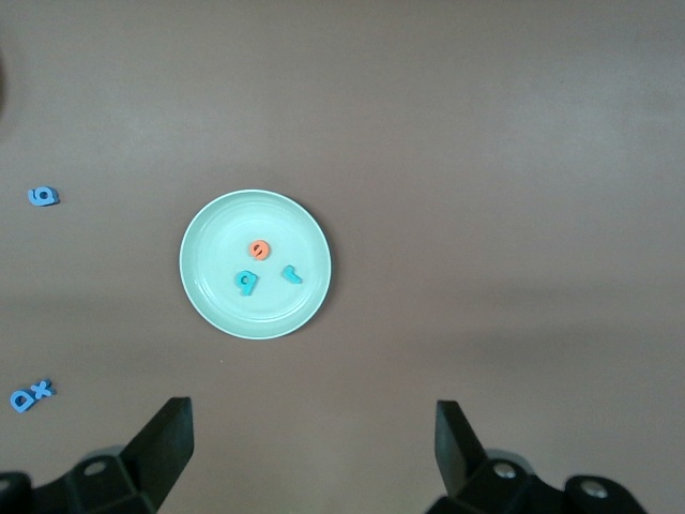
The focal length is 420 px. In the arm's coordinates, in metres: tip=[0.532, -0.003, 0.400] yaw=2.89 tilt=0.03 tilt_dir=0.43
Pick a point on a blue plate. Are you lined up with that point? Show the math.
Blue plate: at (253, 299)
Going straight down, the gripper lands at: (341, 262)
Offset right in the picture ~ -0.120 m
Offset up in the picture ~ -0.050 m
Picture right, in the arm's axes = (cos(yaw), sin(yaw)) = (cos(2.89), sin(2.89)) = (-0.969, 0.249)
Picture up, in the arm's axes = (-sin(yaw), cos(yaw)) = (-0.249, -0.969)
Move = offset right * picture right + offset up * picture up = -0.120 * (-0.969, 0.249) + (-0.050) * (-0.249, -0.969) = (0.129, 0.019) m
Goal = tip + move = (0.532, -0.003) + (0.129, 0.019) = (0.661, 0.016) m
Distance to move = sqrt(0.129**2 + 0.019**2) = 0.130 m
Lined up (within 0.02 m)? 0.130 >= 0.02, so no
